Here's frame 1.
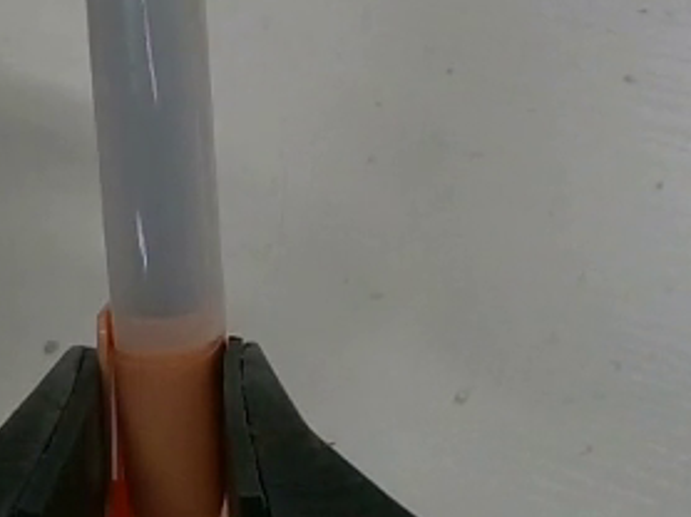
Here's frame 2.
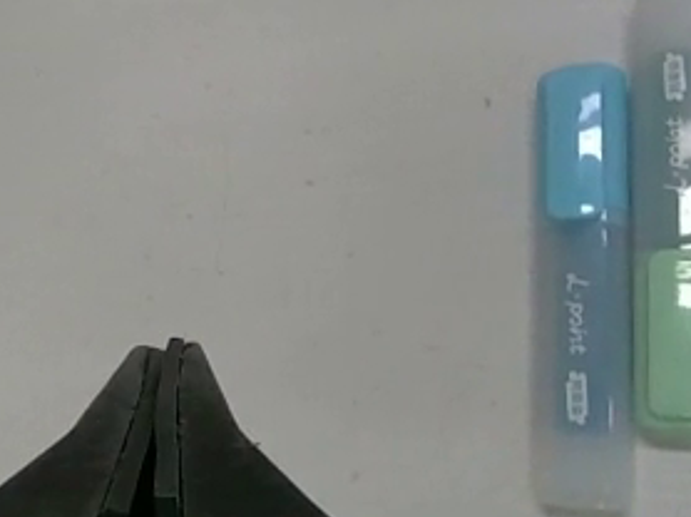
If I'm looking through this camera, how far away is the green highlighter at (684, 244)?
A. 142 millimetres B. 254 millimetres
B
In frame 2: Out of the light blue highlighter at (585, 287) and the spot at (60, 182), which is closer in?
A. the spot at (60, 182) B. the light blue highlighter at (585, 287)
B
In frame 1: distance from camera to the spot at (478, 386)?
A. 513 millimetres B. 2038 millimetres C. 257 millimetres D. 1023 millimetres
C
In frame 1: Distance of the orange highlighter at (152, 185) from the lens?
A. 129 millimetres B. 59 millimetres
A
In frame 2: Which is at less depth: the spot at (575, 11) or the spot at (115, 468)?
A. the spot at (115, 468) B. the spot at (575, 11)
A
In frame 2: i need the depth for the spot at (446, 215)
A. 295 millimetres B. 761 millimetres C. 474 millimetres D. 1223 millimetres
A
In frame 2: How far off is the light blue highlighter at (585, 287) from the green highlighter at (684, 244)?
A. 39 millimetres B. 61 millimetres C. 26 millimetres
C
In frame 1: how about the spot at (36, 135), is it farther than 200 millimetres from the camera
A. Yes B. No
A
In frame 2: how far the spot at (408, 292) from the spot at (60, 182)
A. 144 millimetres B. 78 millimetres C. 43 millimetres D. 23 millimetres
A
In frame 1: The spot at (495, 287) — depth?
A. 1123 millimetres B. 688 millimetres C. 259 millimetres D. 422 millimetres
C
